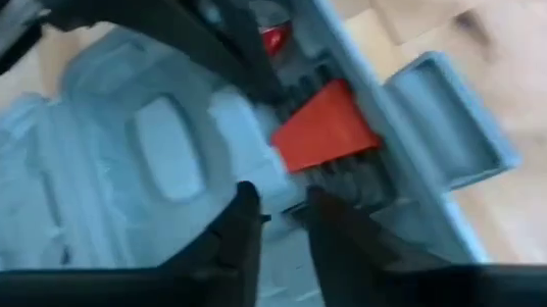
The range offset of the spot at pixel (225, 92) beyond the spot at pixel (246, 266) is 0.086 m.
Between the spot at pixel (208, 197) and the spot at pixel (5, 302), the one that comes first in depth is the spot at pixel (5, 302).
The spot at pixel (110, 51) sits 0.156 m from the camera.
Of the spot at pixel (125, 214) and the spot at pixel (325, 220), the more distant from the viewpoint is the spot at pixel (125, 214).
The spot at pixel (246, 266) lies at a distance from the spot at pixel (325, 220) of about 0.028 m.
